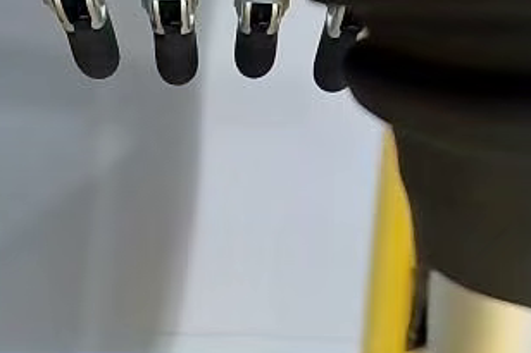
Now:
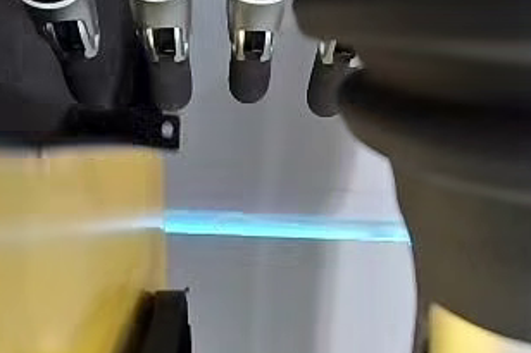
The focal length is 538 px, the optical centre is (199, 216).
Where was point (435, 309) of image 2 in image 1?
on the gripper
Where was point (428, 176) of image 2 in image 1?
on the gripper
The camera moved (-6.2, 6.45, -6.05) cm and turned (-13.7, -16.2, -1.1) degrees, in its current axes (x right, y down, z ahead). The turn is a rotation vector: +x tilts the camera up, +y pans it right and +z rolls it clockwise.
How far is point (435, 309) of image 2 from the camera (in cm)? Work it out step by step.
Match in image 1: it moves with the camera, so can't triangulate
Depth by eye ~ 7.0 cm
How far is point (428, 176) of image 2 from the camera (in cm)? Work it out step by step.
Match in image 1: it moves with the camera, so can't triangulate
Depth by eye ~ 6.0 cm
